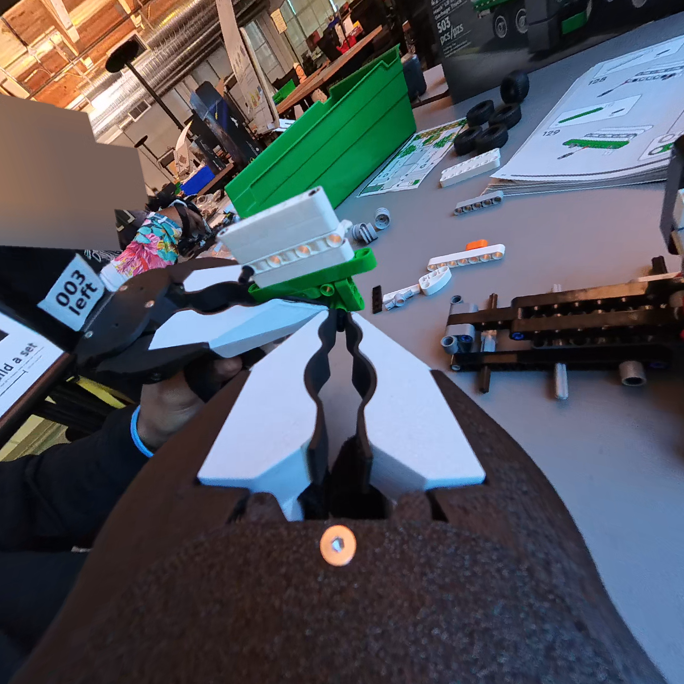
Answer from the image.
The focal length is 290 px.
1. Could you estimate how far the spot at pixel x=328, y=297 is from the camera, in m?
around 0.154 meters
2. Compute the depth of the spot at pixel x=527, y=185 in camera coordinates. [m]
around 0.236 meters
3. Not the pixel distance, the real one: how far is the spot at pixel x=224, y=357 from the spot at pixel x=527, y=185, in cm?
around 26.3 centimeters
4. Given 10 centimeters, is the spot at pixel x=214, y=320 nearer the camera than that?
nope
